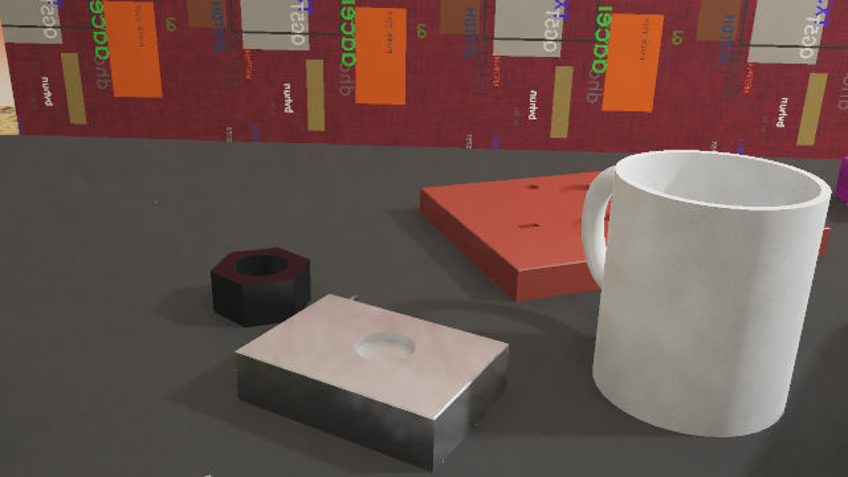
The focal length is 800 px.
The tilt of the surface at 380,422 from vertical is 0°.
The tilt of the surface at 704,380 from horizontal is 90°.
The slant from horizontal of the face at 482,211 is 0°.
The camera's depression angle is 21°.
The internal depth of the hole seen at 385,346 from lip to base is 0.003 metres.
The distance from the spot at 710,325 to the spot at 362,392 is 0.117 metres.
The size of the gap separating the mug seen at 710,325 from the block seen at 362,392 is 0.036 metres.
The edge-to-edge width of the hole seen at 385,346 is 0.022 metres.
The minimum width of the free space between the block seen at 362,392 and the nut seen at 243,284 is 0.022 metres.
